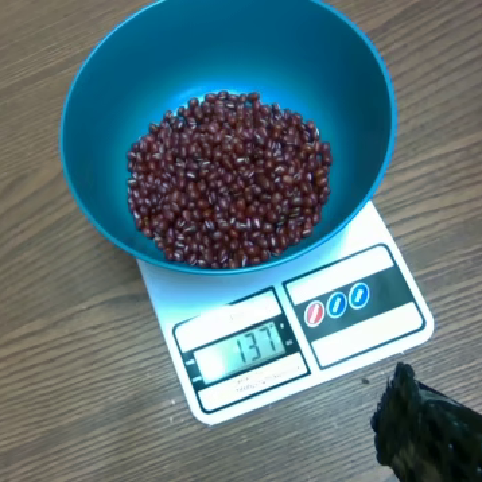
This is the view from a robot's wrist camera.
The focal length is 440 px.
[INFO] alignment offset from the tool axis to the blue bowl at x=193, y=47 (centimeters; count right and up as positive): (0.8, 6.2)
[INFO] left or right from the gripper to the white scale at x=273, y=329: right
[INFO] forward gap from the fingertips along the gripper's pointing direction to the blue bowl (centimeters): 23.0
